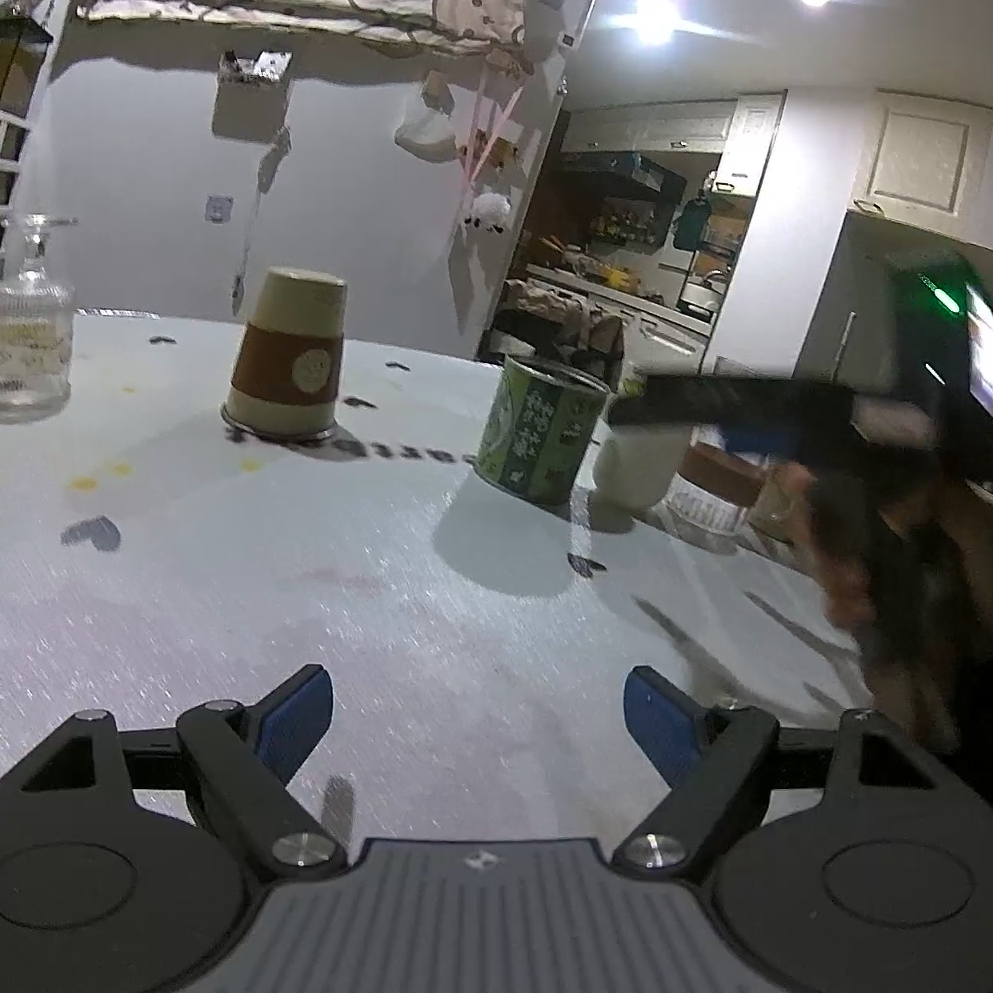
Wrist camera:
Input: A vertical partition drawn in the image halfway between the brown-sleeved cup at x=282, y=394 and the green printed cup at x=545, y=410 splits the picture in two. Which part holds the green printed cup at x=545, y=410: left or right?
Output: right
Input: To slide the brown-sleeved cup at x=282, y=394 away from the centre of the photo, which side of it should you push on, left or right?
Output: right
